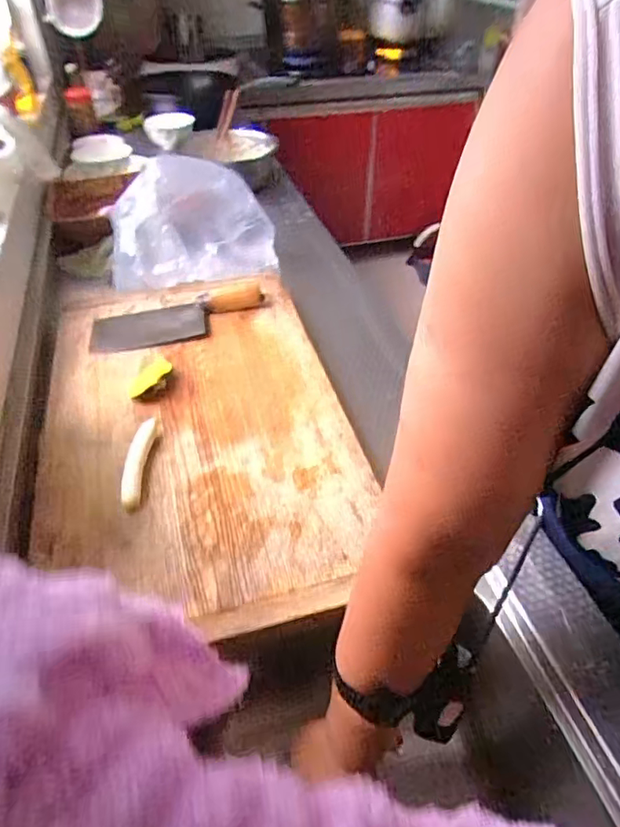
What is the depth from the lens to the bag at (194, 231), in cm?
78.8
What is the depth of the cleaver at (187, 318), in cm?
71.7
